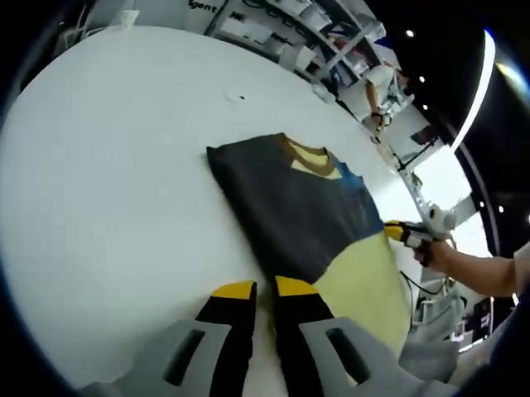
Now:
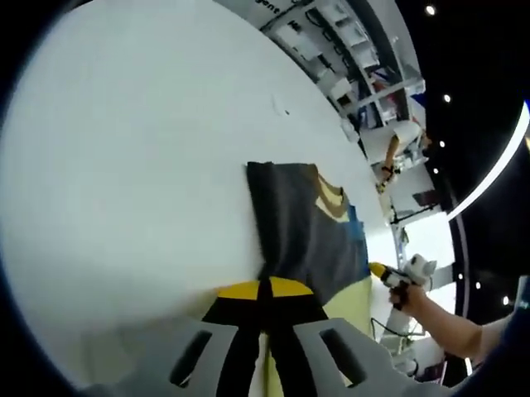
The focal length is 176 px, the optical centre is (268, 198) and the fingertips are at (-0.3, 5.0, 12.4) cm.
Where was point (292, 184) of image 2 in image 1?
[258, 157]
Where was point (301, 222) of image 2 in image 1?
[279, 189]
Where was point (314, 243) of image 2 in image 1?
[303, 205]
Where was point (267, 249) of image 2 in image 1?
[248, 227]
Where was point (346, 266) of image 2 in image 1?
[351, 220]
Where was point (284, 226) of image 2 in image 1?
[257, 198]
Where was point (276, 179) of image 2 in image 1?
[236, 157]
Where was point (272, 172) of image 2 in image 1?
[230, 152]
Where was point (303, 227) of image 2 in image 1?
[282, 194]
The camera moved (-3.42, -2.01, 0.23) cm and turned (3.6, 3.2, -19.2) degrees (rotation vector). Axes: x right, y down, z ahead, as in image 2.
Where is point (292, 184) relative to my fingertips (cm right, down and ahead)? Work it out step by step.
Match in image 1: (258, 157)
Lens distortion: small
With the camera's turn undone = (258, 157) rotated by (-3.6, -3.2, 19.2) degrees = (261, 166)
Disparity in x = 261 - 292 = -31 px
Pixels from centre = 261 - 268 = -7 px
Depth = (focal length * move right - pixels from centre * move ahead) / disparity = (176 * (-3.42) - (-7) * 0.23) / (-31) = (-601.92 - (-1.61)) / (-31) = -600.31 / (-31) = 19.4 cm
Right of the camera = (x - centre x) * depth / focal length = (292 - 268) * 19.4 / 176 = 2.6 cm
Down from the camera = (y - centre y) * depth / focal length = (184 - 198) * 19.4 / 176 = -1.5 cm
From the fingertips = (right, down, depth) - fingertips = (2.6, -1.5, 19.4) - (-0.3, 5.0, 12.4) = (2.9, -6.5, 7.0) cm
Between the fingers? no
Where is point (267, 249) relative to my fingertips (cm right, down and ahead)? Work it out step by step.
Match in image 1: (248, 227)
Lens distortion: small
With the camera's turn undone = (248, 227) rotated by (-3.6, -3.2, 19.2) degrees = (227, 229)
Disparity in x = 227 - 267 = -40 px
Pixels from centre = 227 - 268 = -41 px
Depth = (focal length * move right - pixels from centre * move ahead) / disparity = (176 * (-3.42) - (-41) * 0.23) / (-40) = (-601.92 - (-9.43)) / (-40) = -592.49 / (-40) = 14.8 cm
Right of the camera = (x - centre x) * depth / focal length = (267 - 268) * 14.8 / 176 = -0.1 cm
Down from the camera = (y - centre y) * depth / focal length = (249 - 198) * 14.8 / 176 = 4.3 cm
From the fingertips = (right, down, depth) - fingertips = (-0.1, 4.3, 14.8) - (-0.3, 5.0, 12.4) = (0.2, -0.7, 2.4) cm
Between the fingers? no
